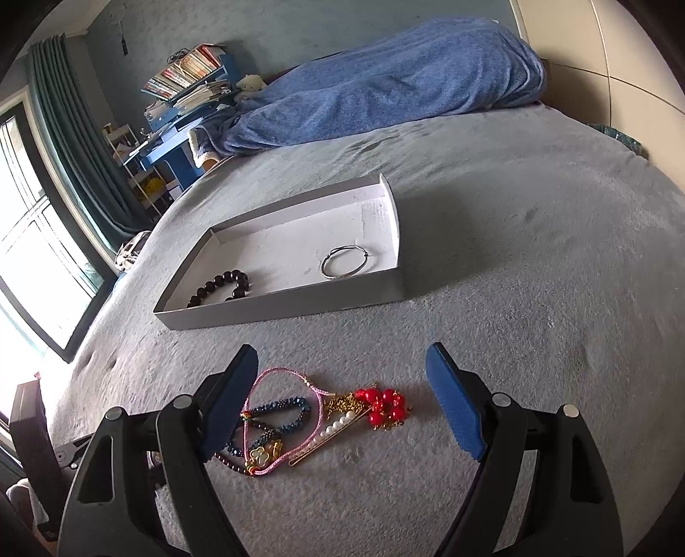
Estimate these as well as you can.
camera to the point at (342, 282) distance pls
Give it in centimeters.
20.1 centimeters.
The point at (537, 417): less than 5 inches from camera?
Yes.
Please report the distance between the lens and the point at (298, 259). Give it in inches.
11.9 inches.
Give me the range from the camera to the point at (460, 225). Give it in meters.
0.261 meters.
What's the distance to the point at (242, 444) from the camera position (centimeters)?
16.0 centimeters.
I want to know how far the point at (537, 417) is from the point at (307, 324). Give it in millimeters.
194 millimeters.
